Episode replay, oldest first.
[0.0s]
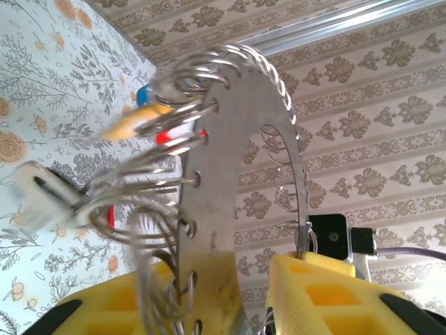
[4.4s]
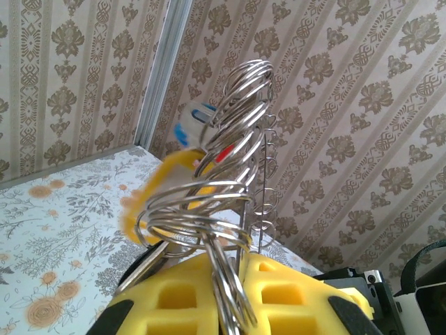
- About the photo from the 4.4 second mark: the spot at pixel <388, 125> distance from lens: 59.6 cm
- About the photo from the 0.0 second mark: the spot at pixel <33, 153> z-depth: 27.6 cm
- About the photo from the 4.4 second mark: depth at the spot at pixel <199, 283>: 7.1 cm
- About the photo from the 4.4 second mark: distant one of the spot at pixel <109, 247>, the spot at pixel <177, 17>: the spot at pixel <177, 17>
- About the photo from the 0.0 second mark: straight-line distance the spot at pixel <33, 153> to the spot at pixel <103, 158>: 11.3 cm
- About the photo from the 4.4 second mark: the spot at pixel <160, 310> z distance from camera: 6.0 cm
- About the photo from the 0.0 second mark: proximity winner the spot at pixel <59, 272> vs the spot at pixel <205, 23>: the spot at pixel <59, 272>
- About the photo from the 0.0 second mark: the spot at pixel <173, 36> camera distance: 62.0 cm
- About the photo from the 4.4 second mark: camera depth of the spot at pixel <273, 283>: 7.1 cm
